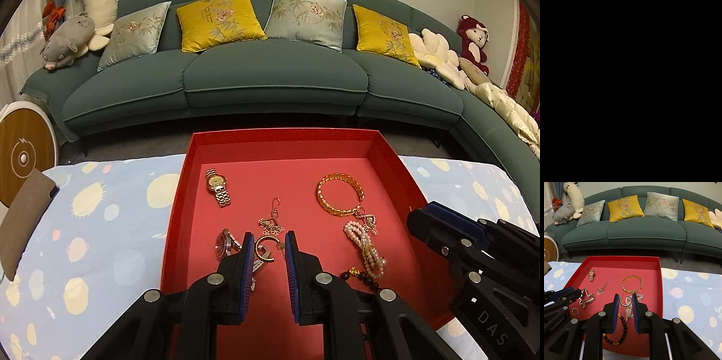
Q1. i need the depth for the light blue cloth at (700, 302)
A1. 0.187 metres.

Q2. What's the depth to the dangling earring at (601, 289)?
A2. 0.244 metres.

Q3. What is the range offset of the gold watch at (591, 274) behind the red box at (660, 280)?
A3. 0.070 metres.

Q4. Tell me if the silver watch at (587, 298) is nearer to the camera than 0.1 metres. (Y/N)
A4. N.

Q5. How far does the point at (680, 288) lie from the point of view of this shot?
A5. 0.228 metres.

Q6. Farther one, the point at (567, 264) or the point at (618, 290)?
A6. The point at (567, 264).

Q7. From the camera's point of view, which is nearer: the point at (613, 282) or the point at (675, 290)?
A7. The point at (675, 290).

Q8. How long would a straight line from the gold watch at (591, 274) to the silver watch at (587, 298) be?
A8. 0.087 metres.

